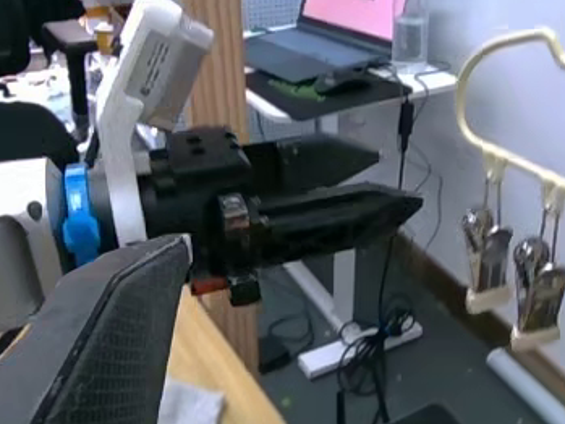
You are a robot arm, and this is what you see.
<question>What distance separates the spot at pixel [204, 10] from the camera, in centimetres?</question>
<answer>It's 48.3 centimetres away.</answer>
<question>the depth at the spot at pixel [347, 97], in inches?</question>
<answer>I'd estimate 45.8 inches.</answer>
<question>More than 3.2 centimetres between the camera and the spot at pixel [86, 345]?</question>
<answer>Yes.</answer>
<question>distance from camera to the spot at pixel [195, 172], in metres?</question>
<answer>It's about 0.233 metres away.</answer>
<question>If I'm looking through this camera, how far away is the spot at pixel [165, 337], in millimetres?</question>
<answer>The camera is 101 millimetres from the spot at pixel [165, 337].</answer>
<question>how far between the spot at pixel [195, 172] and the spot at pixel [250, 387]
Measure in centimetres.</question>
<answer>About 30.2 centimetres apart.</answer>
